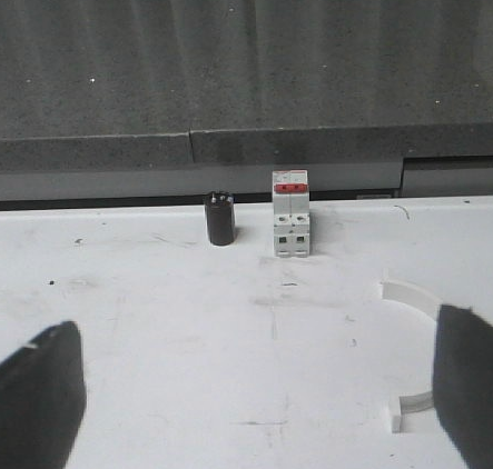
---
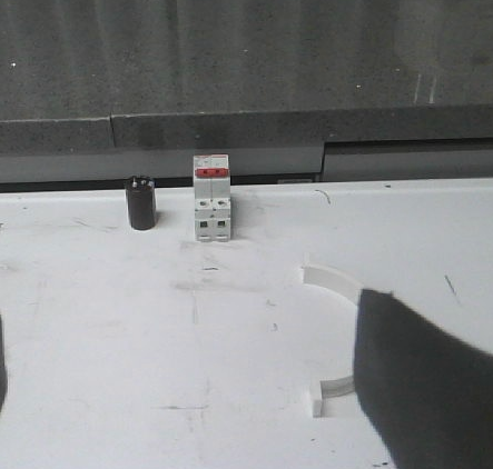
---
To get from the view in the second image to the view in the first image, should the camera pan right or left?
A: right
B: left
B
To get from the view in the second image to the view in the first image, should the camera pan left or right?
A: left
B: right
A
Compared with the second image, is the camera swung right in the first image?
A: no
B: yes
A
